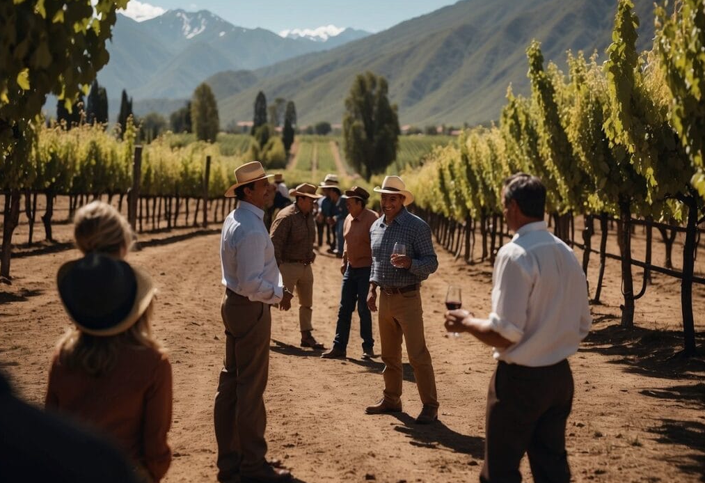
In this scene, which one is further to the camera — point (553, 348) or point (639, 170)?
point (639, 170)

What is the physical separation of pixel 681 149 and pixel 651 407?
3.54 meters

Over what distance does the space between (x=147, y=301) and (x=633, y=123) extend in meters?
7.85

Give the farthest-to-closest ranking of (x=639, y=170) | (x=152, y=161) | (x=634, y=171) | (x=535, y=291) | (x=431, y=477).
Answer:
(x=152, y=161) → (x=634, y=171) → (x=639, y=170) → (x=431, y=477) → (x=535, y=291)

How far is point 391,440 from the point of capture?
22.0ft

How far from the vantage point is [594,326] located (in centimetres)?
1339

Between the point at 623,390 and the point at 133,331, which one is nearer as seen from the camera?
the point at 133,331

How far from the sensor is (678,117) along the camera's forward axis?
563 cm

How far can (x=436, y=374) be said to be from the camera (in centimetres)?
988

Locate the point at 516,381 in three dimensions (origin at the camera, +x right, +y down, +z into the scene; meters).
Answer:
(0.76, 0.64, 3.96)

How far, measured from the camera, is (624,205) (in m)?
12.2

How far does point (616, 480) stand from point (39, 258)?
15.9 meters

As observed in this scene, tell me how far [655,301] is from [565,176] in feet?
10.7

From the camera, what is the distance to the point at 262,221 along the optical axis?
18.7ft

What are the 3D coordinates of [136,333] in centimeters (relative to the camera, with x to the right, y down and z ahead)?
(-80, 34, 317)

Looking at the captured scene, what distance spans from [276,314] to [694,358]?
704 centimetres

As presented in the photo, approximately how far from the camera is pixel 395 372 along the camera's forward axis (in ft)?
24.8

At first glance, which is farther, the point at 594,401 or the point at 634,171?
the point at 634,171

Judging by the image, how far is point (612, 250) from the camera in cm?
2694

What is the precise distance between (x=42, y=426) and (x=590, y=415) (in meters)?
6.81

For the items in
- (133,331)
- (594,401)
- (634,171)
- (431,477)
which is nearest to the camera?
(133,331)

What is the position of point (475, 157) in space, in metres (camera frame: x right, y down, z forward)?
(3.59, -2.44, 25.02)

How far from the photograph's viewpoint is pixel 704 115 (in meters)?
5.68
